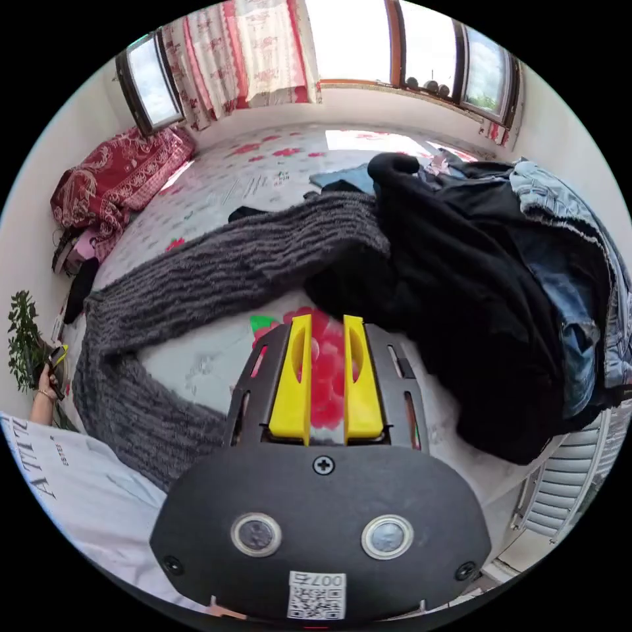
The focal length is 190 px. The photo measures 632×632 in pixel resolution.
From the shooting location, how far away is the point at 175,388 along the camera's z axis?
0.320 m

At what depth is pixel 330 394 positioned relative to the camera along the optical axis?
297 mm

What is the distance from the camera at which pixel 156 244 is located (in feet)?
1.798

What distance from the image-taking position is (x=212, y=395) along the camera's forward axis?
0.311m

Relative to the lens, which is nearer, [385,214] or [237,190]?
[385,214]

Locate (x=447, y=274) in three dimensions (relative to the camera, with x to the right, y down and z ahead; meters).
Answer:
(0.204, -0.072, 0.237)

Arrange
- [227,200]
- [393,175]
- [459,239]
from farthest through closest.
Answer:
[227,200]
[393,175]
[459,239]

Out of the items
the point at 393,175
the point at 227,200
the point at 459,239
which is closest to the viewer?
the point at 459,239

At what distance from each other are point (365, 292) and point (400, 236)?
6.23 inches

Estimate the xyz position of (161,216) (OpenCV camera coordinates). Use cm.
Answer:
(-77.0, -52.8, 65.6)

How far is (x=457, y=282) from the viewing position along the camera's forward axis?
0.222 meters

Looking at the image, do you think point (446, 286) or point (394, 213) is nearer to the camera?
point (446, 286)

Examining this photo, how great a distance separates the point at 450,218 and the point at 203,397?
0.565m

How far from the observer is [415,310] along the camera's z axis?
0.279m

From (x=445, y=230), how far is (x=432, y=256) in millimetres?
59

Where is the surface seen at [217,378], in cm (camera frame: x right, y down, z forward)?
(-18.8, 11.2, 32.4)

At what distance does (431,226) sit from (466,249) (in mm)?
82

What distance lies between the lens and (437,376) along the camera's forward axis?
0.288 metres

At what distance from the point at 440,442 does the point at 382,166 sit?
1.966 ft

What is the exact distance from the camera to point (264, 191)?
1.927 ft

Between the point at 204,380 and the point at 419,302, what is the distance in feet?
1.379

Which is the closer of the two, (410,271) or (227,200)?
(410,271)

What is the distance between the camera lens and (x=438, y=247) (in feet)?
0.836
